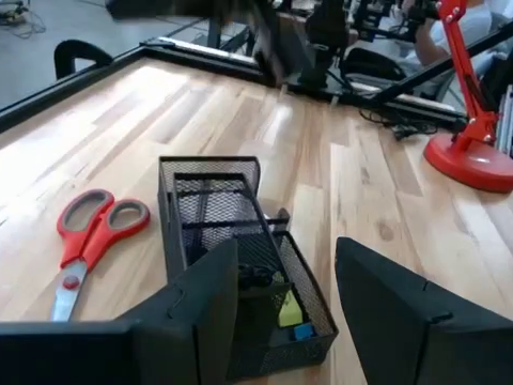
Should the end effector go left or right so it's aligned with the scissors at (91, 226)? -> left
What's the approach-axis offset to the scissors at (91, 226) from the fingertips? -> around 19.0 centimeters
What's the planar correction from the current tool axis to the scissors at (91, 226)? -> 16.6 centimeters left, 7.9 centimeters down
